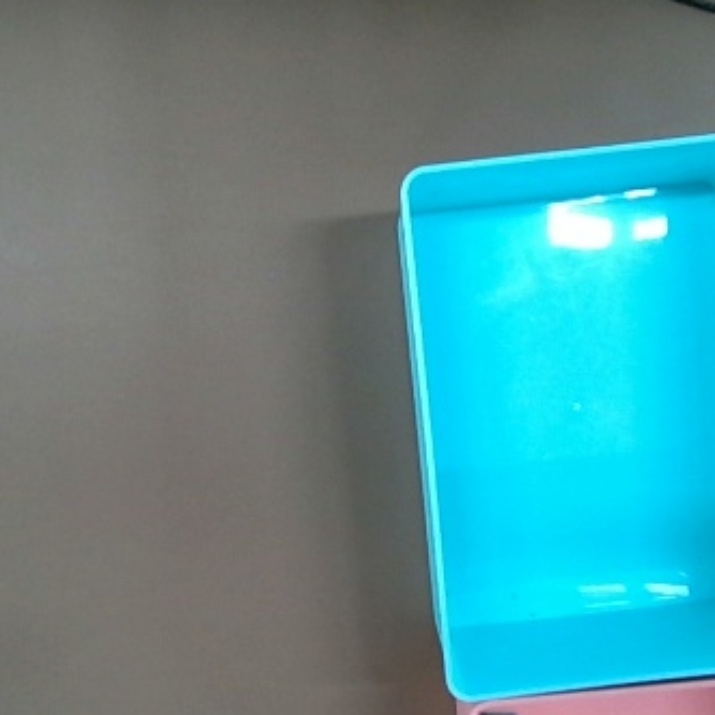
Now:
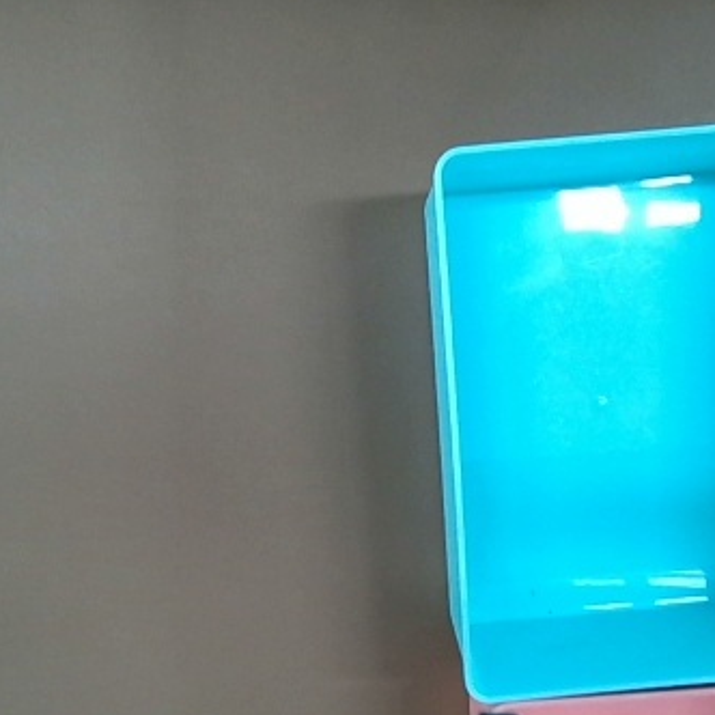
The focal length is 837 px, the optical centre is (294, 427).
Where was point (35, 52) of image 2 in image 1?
[22, 87]
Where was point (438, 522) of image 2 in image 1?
[420, 528]
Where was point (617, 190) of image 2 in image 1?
[583, 205]
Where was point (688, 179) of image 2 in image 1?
[651, 192]
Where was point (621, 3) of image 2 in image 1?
[580, 27]
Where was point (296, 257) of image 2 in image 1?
[276, 276]
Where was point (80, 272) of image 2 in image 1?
[69, 295]
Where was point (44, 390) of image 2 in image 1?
[36, 410]
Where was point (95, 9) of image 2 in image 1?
[79, 45]
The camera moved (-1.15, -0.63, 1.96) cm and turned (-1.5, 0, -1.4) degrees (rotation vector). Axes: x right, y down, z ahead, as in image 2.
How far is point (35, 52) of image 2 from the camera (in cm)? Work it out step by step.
Same point in image 1: (22, 87)
Lens distortion: small
Without the rotation = (22, 87) rotated by (1.5, 0, 1.4) degrees = (28, 55)
Shift in x = 28 - 35 = -7 px, too small to triangulate
Depth: about 54.0 cm
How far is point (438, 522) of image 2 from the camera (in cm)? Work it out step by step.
Same point in image 1: (420, 528)
Lens distortion: small
Without the rotation = (420, 528) rotated by (1.5, 0, 1.4) degrees = (417, 509)
Shift in x = 417 - 438 = -21 px
Pixels from centre = 417 - 294 = 123 px
Depth = (focal length * move right - pixels from centre * move ahead) / shift = (837 * (-1.15) - 123 * 1.96) / (-21) = (-962.55 - 241.08) / (-21) = -1203.63 / (-21) = 57.3 cm
